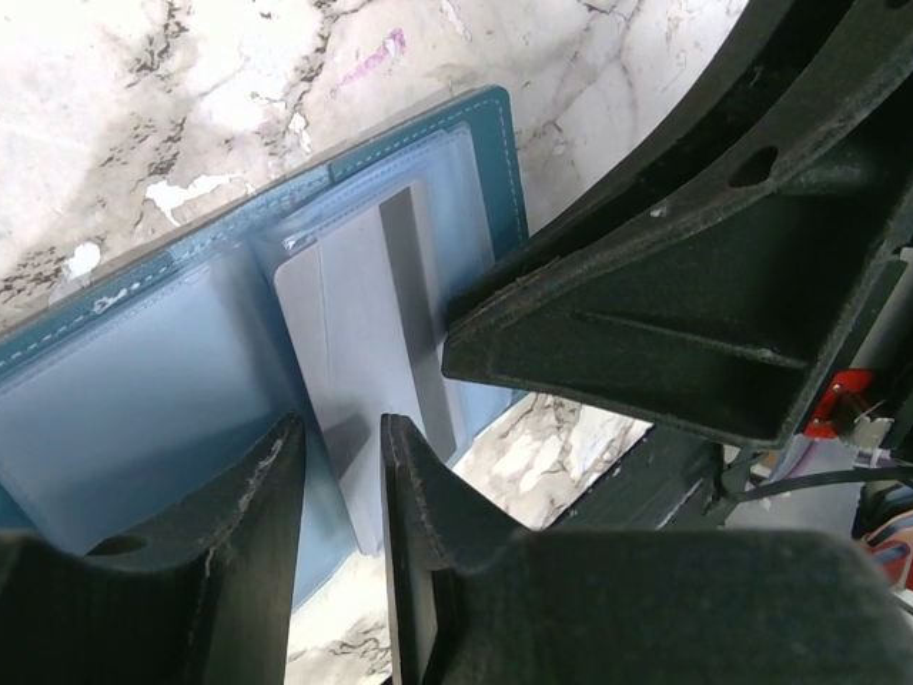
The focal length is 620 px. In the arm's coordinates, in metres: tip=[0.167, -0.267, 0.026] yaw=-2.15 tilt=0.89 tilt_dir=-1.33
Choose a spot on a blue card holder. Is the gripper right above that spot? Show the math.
Blue card holder: pixel (166, 350)
Spot straight below the gripper: (333, 422)
Gap right in the image ≈ -0.038 m
Gap up in the image ≈ 0.024 m
Image right, in the arm's axes = (cos(yaw), sin(yaw)) = (cos(-2.15), sin(-2.15)) = (-0.547, -0.837)
Image up, in the arm's axes = (-sin(yaw), cos(yaw)) = (0.837, -0.547)
Move = gap right · image right + gap up · image up = -0.038 · (-0.547, -0.837) + 0.024 · (0.837, -0.547) = (0.041, 0.019) m
New position = tip + move = (0.167, -0.267) + (0.041, 0.019) = (0.208, -0.248) m
Distance to move = √(0.041² + 0.019²) = 0.045 m
Lined up (within 0.02 m)? 0.045 ≥ 0.02, so no
